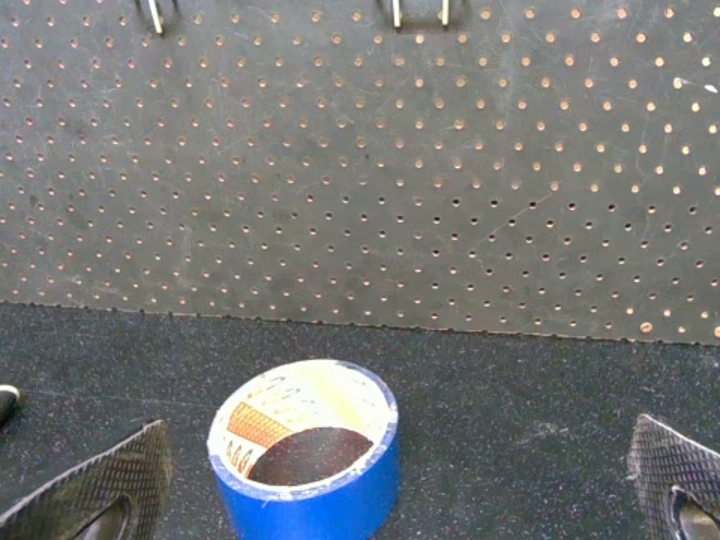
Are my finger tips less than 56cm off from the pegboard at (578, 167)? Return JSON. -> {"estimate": true}
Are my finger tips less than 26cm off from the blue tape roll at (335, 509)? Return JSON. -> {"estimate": true}
